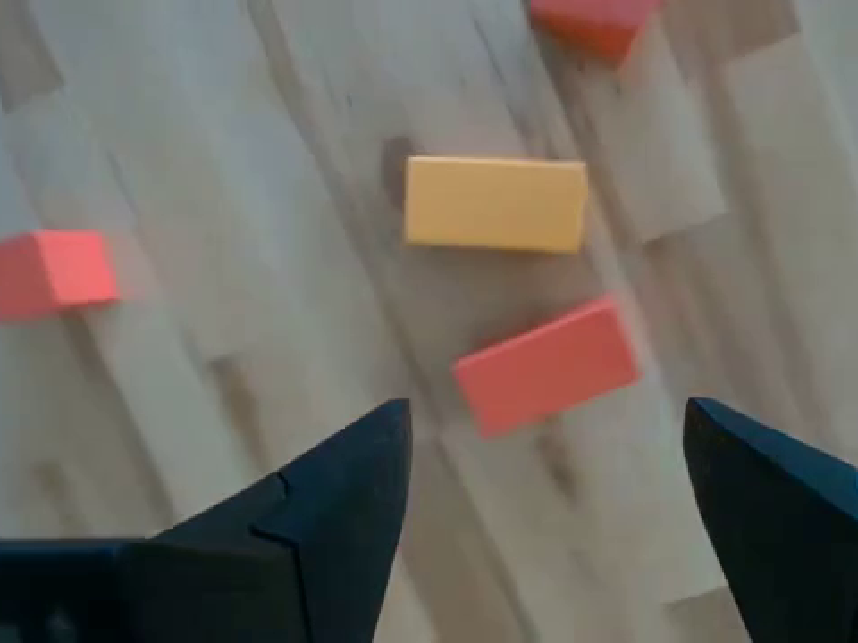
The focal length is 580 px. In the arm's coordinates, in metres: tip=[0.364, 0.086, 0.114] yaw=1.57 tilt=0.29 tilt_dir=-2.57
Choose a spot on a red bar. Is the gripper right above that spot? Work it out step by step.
Red bar: pixel (546, 365)
Going straight down, the gripper lands at: (572, 345)
Error right in the picture: about -0.009 m
Error up in the picture: about -0.007 m
Picture right, in the arm's axes = (cos(yaw), sin(yaw)) = (cos(1.57), sin(1.57)) = (0.001, 1.000)
Picture up, in the arm's axes = (-sin(yaw), cos(yaw)) = (-1.000, 0.001)
Move = error right * picture right + error up * picture up = -0.009 * (0.001, 1.000) + (-0.007) * (-1.000, 0.001) = (0.007, -0.009) m
Target = tip + move = (0.364, 0.086) + (0.007, -0.009) = (0.371, 0.077) m
Length of the move = sqrt(0.007^2 + (-0.009)^2) = 0.011 m
Lined up (within 0.02 m)? 0.011 < 0.02, so yes
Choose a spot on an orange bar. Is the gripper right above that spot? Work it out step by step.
Orange bar: pixel (497, 200)
Going straight down, the gripper lands at: (572, 345)
Error right in the picture: about -0.026 m
Error up in the picture: about 0.048 m
Picture right, in the arm's axes = (cos(yaw), sin(yaw)) = (cos(1.57), sin(1.57)) = (0.001, 1.000)
Picture up, in the arm's axes = (-sin(yaw), cos(yaw)) = (-1.000, 0.001)
Move = error right * picture right + error up * picture up = -0.026 * (0.001, 1.000) + 0.048 * (-1.000, 0.001) = (-0.048, -0.026) m
Target = tip + move = (0.364, 0.086) + (-0.048, -0.026) = (0.316, 0.060) m
Length of the move = sqrt((-0.048)^2 + (-0.026)^2) = 0.055 m
Lined up (within 0.02 m)? 0.055 >= 0.02, so no
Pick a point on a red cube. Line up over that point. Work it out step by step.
Red cube: pixel (42, 274)
Going straight down, the gripper lands at: (572, 345)
Error right in the picture: about -0.195 m
Error up in the picture: about 0.024 m
Picture right, in the arm's axes = (cos(yaw), sin(yaw)) = (cos(1.57), sin(1.57)) = (0.001, 1.000)
Picture up, in the arm's axes = (-sin(yaw), cos(yaw)) = (-1.000, 0.001)
Move = error right * picture right + error up * picture up = -0.195 * (0.001, 1.000) + 0.024 * (-1.000, 0.001) = (-0.024, -0.195) m
Target = tip + move = (0.364, 0.086) + (-0.024, -0.195) = (0.340, -0.109) m
Length of the move = sqrt((-0.024)^2 + (-0.195)^2) = 0.196 m
Lined up before moving (within 0.02 m)? 0.196 >= 0.02, so no
